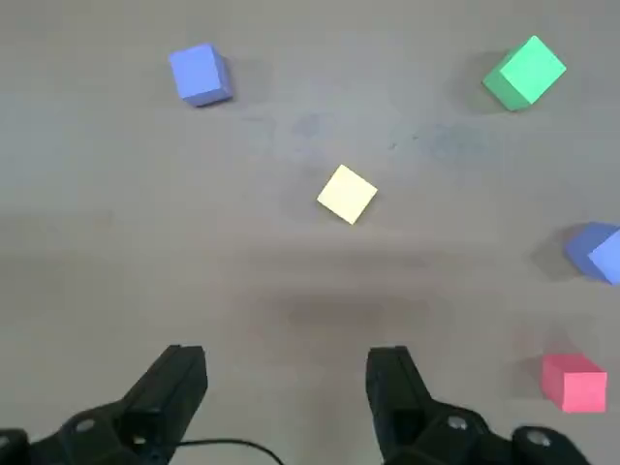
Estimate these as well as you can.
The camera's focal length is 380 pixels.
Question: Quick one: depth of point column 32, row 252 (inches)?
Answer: Roughly 24.3 inches from the viewpoint.

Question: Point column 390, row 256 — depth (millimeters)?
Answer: Point column 390, row 256 sits about 585 millimeters away.

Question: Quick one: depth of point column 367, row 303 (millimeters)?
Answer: That's 599 millimeters.

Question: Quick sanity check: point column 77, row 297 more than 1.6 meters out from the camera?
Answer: No.

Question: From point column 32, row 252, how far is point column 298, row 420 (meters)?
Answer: 0.529 meters or so.

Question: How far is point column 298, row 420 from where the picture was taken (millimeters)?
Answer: About 637 millimeters.

